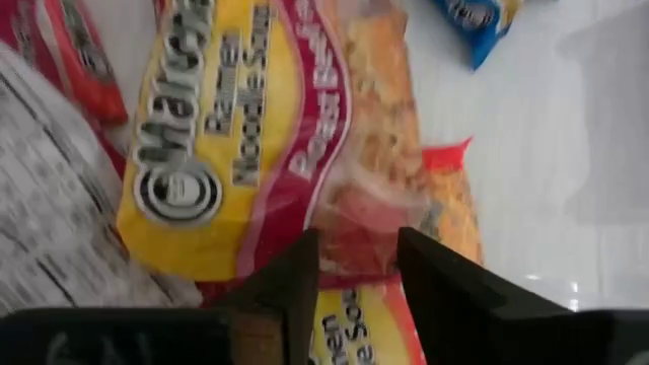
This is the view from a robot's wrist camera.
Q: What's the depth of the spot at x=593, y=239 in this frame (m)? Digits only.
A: 0.205
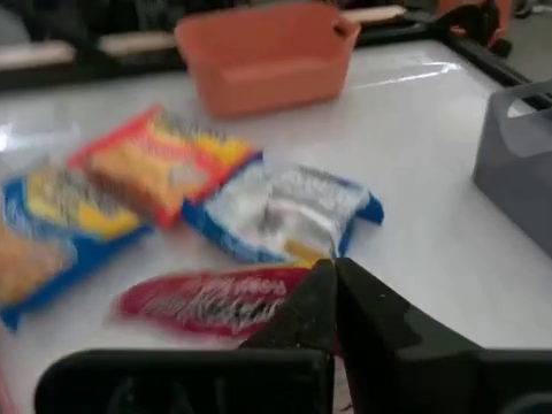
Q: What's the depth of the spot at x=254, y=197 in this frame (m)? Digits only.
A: 0.293
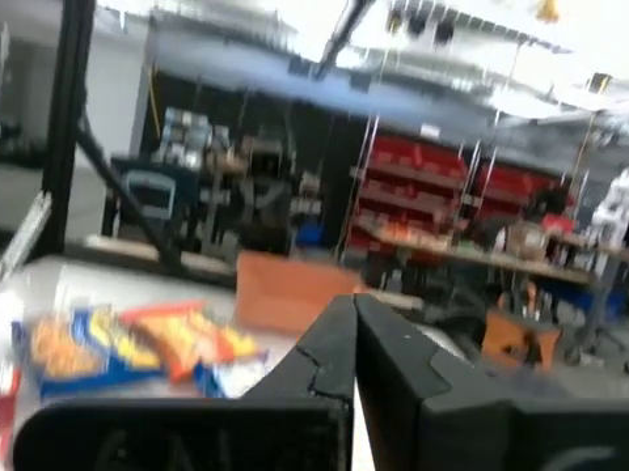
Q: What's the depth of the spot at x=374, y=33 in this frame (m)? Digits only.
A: 4.170
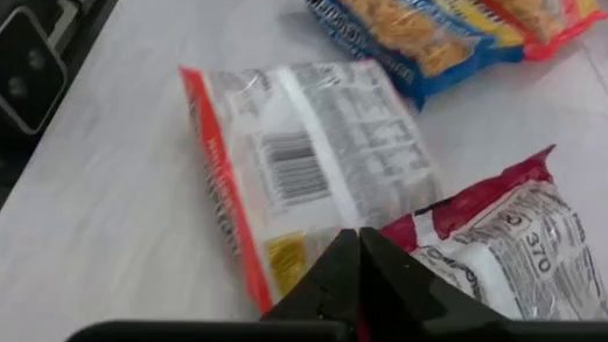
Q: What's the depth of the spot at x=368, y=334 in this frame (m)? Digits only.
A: 0.088
